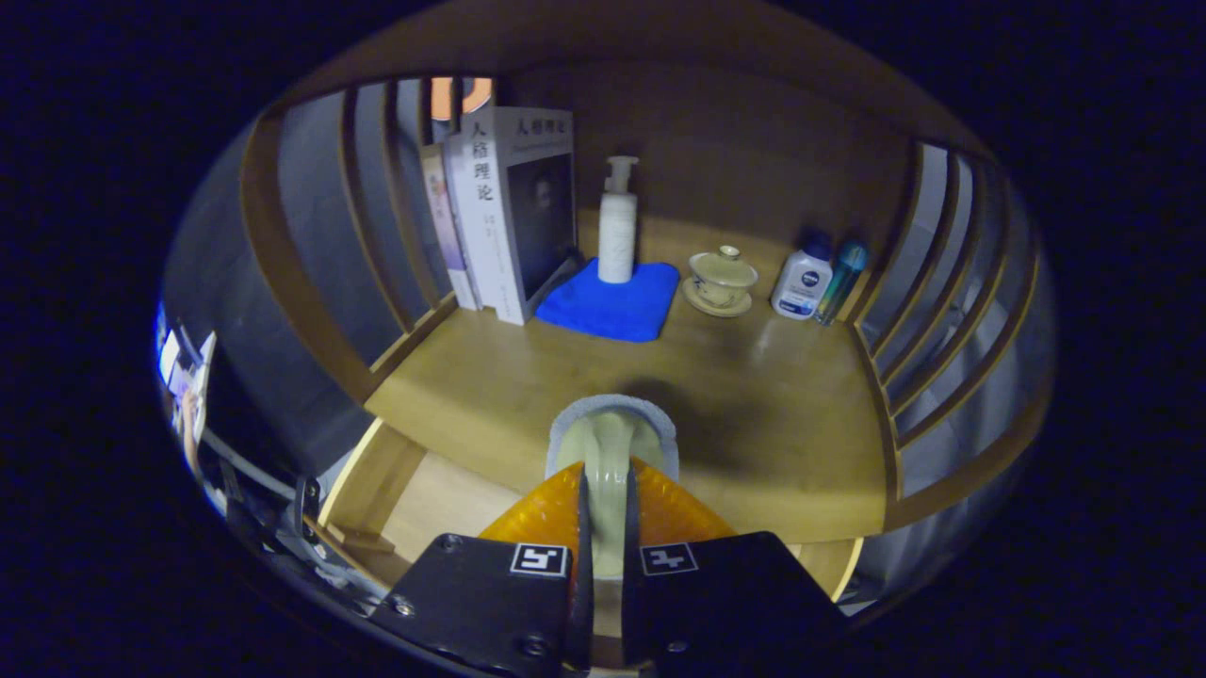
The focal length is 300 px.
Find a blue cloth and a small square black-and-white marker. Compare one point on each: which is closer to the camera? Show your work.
Blue cloth: pixel (613, 312), depth ≈ 32.2 cm
Small square black-and-white marker: pixel (538, 558), depth ≈ 5.9 cm
Compare the depths: 5.9 < 32.2
Closer to the camera: small square black-and-white marker
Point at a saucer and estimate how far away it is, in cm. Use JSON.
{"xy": [730, 312], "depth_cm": 34.3}
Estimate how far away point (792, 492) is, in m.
0.184
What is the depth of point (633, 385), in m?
0.274
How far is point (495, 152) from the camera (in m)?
0.185
